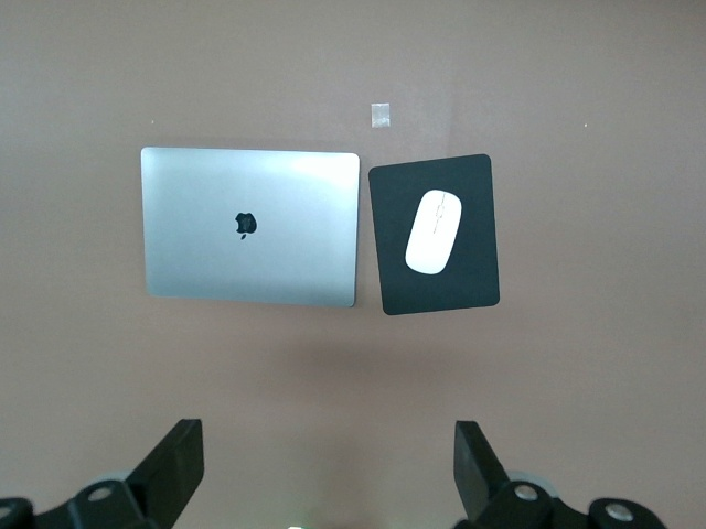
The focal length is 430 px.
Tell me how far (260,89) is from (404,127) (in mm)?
199

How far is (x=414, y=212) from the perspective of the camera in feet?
1.906

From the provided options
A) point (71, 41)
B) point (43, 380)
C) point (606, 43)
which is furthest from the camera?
point (43, 380)

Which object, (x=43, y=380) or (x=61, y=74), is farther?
(x=43, y=380)

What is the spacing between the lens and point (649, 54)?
0.527 meters

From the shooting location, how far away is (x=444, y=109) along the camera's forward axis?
557mm

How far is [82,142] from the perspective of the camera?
0.603 metres

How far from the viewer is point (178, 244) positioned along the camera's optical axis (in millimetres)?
608

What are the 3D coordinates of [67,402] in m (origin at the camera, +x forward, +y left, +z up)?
(0.675, 0.460, -0.213)

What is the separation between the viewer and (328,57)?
0.557 meters

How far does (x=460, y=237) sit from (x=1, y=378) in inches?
29.36

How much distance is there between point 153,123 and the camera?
59.0 cm

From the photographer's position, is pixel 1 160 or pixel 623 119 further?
pixel 1 160

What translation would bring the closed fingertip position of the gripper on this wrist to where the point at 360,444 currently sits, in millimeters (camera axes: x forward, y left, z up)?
(483, -16, -204)

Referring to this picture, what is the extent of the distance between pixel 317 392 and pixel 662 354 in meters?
0.491

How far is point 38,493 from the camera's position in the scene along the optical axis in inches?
27.83

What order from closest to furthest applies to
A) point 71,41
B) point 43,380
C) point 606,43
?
1. point 606,43
2. point 71,41
3. point 43,380

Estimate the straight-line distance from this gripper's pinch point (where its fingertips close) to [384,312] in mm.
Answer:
447

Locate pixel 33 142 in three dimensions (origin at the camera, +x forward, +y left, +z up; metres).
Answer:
(0.608, 0.463, 0.182)

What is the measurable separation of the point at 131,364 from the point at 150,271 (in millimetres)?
154

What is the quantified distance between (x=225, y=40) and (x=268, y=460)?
61.2cm

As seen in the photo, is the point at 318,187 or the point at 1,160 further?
the point at 1,160

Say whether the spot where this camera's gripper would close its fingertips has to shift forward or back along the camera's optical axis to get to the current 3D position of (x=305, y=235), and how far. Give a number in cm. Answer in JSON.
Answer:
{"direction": "forward", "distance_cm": 42.5}

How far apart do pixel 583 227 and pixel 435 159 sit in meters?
0.218

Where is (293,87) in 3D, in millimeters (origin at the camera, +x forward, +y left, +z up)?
(567, 83, 242)

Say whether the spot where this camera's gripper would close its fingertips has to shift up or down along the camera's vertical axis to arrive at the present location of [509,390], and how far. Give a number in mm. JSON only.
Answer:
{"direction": "down", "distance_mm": 113}

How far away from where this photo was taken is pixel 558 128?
0.550 metres
